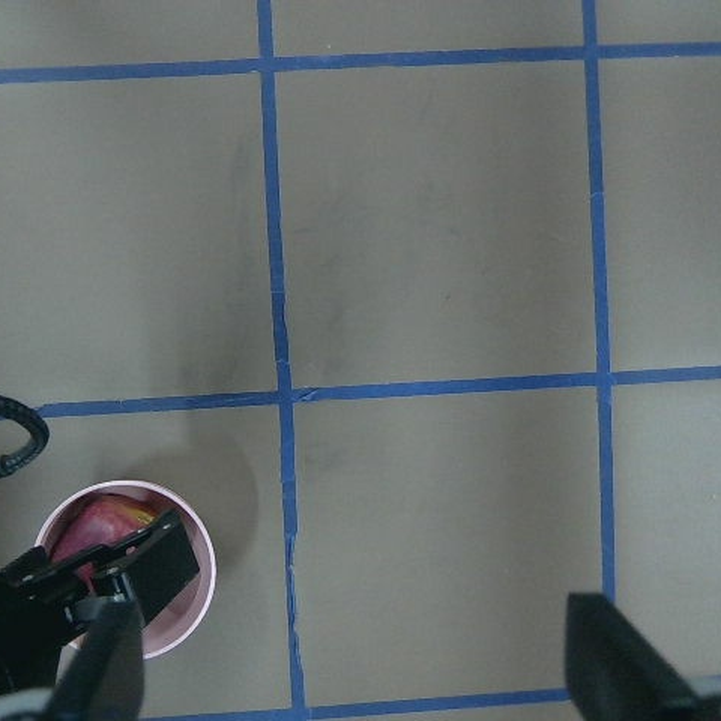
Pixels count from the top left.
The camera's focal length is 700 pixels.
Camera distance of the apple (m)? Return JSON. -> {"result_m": 0.47}
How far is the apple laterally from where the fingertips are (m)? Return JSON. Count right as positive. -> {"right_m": -0.14}
